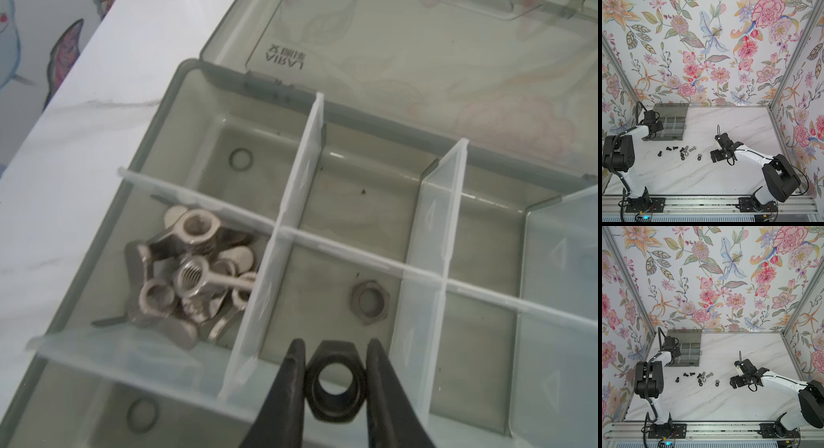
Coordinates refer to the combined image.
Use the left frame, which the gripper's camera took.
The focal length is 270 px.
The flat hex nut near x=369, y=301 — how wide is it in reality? The flat hex nut near x=369, y=301: about 2.4 cm.
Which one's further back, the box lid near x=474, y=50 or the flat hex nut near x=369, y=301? That's the box lid.
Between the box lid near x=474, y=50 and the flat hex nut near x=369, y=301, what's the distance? 19.8 cm or so.
